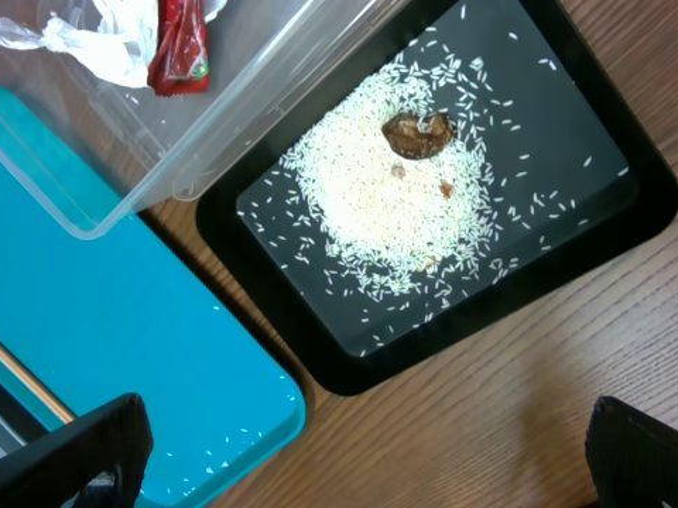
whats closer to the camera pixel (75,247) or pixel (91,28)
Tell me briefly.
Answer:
Closer: pixel (91,28)
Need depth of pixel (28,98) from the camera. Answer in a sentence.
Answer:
It's about 0.394 m away.
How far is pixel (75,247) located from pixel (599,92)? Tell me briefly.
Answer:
roughly 0.448 m
